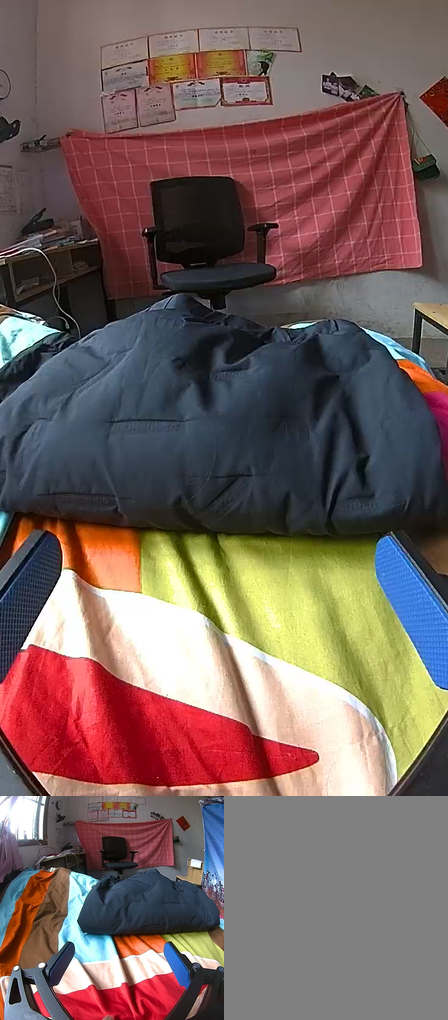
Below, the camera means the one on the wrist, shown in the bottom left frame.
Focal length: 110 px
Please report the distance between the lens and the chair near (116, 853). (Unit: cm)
164.8 centimetres
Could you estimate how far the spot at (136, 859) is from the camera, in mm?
1866 millimetres
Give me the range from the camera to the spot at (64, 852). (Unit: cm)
122.4 centimetres
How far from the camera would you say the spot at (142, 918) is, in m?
0.265 metres
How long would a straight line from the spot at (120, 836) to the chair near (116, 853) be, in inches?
15.1 inches
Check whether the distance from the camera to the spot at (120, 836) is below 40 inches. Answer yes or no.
no
